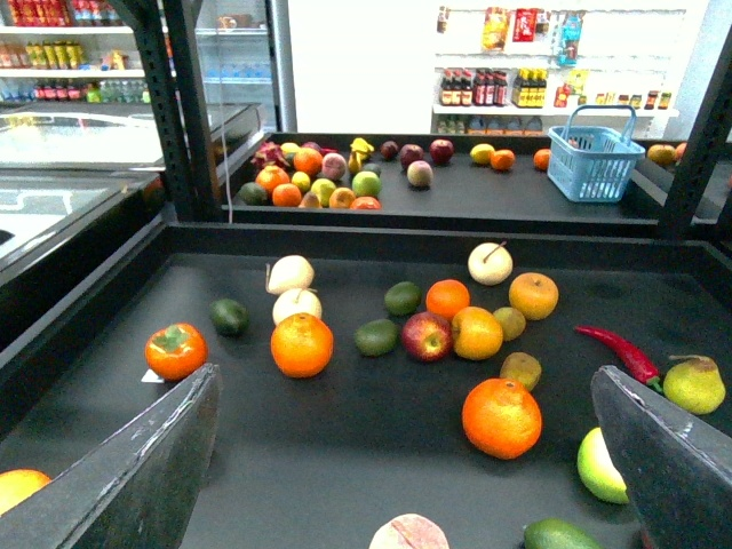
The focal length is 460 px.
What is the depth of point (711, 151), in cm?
92.7
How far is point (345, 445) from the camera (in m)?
0.608
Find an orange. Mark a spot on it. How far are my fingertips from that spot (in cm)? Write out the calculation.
Where the fingertips would meet: at (401, 382), depth ≈ 10.0 cm
Orange: at (502, 418), depth ≈ 55.8 cm
Ahead = object depth − fingertip depth = 55.8 − 10.0 = 45.8 cm
Right of the fingertips ≈ 16.0 cm
Down from the fingertips ≈ 14.7 cm
Total distance = √(ahead² + right² + down²) = √(45.8² + 16.0² + 14.7²) = 50.7 cm
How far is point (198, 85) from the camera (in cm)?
94.1
